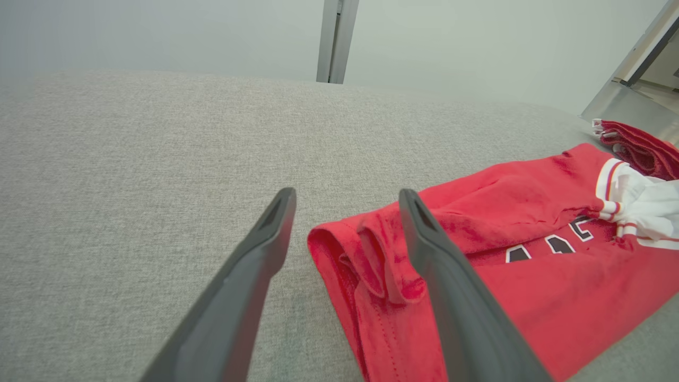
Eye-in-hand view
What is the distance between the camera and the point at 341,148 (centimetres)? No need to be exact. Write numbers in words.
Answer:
Twenty-six centimetres.
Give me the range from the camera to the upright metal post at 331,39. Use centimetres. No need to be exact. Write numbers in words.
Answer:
Sixty-four centimetres.
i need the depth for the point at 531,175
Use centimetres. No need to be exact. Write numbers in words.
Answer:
Twenty-six centimetres.
